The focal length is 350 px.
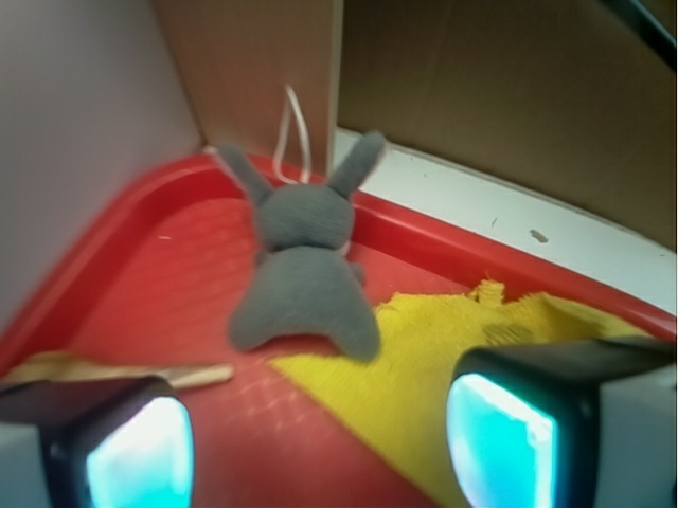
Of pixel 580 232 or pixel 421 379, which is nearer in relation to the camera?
pixel 421 379

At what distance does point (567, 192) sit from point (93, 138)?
231 millimetres

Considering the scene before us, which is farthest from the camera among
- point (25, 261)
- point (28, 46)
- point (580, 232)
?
point (580, 232)

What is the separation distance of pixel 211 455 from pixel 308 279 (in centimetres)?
7.4

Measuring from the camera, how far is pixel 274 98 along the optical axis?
5.83 inches

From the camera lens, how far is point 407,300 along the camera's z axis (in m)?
0.145

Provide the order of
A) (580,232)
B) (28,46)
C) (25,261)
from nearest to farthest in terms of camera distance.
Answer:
(28,46), (25,261), (580,232)

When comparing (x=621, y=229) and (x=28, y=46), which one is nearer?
(x=28, y=46)

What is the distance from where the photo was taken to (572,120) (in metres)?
0.146

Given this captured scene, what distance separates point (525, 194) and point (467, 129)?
4.9cm

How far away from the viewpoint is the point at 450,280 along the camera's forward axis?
15.5cm

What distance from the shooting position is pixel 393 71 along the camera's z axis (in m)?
0.165

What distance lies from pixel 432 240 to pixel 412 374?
0.056 m

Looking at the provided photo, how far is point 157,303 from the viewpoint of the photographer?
6.08 inches

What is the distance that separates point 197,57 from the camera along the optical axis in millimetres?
151

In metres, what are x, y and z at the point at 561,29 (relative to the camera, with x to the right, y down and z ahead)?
(0.090, -0.086, 0.119)

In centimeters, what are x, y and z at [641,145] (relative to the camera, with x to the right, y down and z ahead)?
(14.0, -5.0, 13.9)

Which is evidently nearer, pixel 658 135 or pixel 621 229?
pixel 658 135

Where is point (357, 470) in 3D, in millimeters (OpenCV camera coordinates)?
(13, 75, 122)

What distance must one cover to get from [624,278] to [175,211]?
0.228 m

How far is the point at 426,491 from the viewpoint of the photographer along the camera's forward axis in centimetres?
11.5

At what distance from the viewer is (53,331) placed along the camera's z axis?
0.141 meters

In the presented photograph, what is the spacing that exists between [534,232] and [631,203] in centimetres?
5.2
